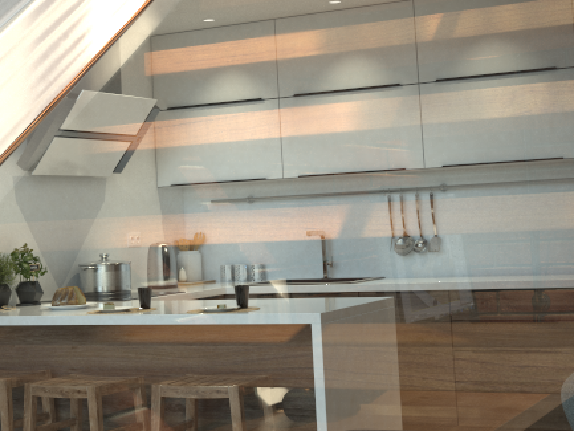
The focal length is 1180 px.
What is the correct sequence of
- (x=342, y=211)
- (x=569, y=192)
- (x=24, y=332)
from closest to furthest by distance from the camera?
(x=24, y=332)
(x=342, y=211)
(x=569, y=192)

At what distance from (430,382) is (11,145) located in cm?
29

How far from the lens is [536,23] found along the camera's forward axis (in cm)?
72

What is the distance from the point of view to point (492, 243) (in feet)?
1.97

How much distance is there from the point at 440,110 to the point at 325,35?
0.13 metres

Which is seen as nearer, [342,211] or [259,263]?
[259,263]

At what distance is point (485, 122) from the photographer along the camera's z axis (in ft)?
1.98

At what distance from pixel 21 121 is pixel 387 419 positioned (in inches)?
9.7

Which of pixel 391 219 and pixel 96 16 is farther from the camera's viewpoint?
pixel 391 219

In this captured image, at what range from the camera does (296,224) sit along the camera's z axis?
15.4 inches

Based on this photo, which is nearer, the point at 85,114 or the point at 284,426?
the point at 85,114

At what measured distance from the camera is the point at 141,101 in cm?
31

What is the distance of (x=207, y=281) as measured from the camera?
1.10ft

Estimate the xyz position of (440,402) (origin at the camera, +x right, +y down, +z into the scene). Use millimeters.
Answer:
(65, 78, 512)

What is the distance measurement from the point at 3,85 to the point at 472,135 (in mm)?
368

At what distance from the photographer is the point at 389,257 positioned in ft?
1.53

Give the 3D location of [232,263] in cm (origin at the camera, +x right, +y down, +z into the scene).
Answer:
(-2, 1, 35)

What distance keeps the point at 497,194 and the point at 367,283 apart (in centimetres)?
19

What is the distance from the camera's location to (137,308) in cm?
30

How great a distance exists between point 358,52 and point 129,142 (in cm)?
17

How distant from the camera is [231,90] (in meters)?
0.35

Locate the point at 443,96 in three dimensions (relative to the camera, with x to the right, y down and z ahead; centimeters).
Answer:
(7, -6, 54)

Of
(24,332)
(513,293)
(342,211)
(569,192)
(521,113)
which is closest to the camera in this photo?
(24,332)
